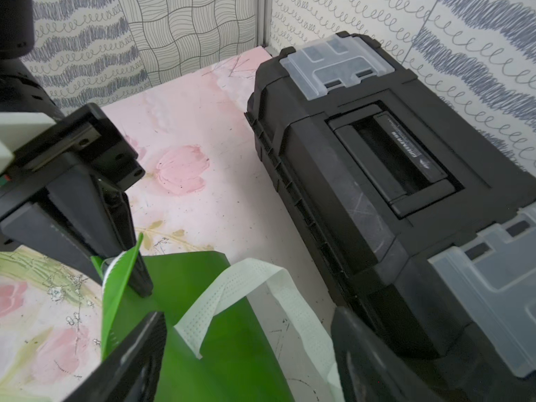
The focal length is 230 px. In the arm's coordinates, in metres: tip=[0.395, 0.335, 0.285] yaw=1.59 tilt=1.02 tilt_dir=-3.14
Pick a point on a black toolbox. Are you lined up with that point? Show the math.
Black toolbox: pixel (396, 188)
Going straight down, the gripper lands at: (241, 337)
Error right in the picture ~ 0.143 m
Error up in the picture ~ 0.111 m
Picture right, in the arm's axes = (cos(yaw), sin(yaw)) = (cos(1.59), sin(1.59)) = (-0.019, 1.000)
Picture up, in the arm's axes = (-sin(yaw), cos(yaw)) = (-1.000, -0.019)
Move = error right * picture right + error up * picture up = 0.143 * (-0.019, 1.000) + 0.111 * (-1.000, -0.019) = (-0.114, 0.141) m
Goal = tip + move = (0.395, 0.335) + (-0.114, 0.141) = (0.281, 0.476) m
Length of the move = sqrt((-0.114)**2 + 0.141**2) = 0.181 m
Lined up (within 0.02 m)? 0.181 >= 0.02, so no
